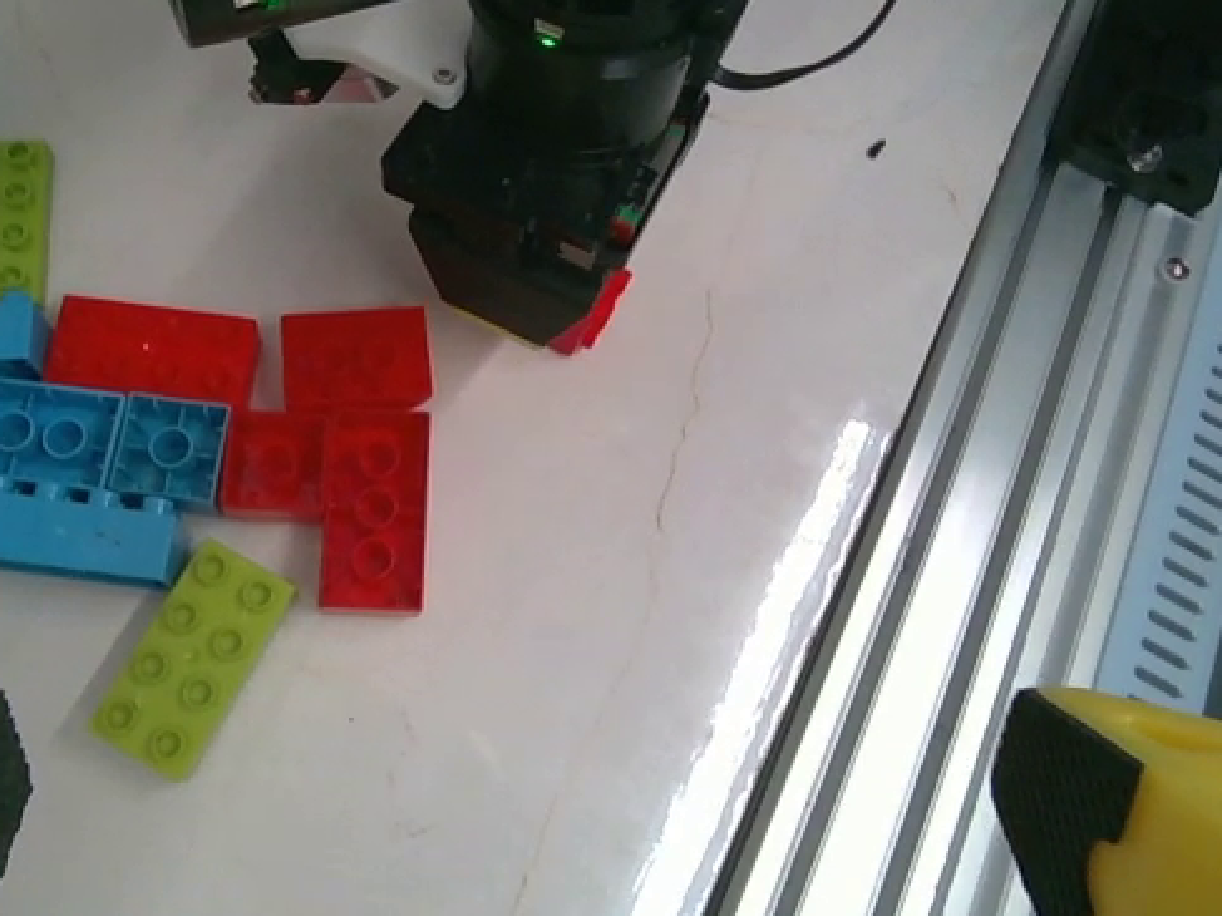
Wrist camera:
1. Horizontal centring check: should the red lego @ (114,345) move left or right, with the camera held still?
right
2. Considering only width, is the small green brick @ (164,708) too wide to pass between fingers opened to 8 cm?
no
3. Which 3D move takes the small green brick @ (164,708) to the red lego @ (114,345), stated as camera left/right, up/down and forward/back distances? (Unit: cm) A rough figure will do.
left: 3; up: 11; forward: 3
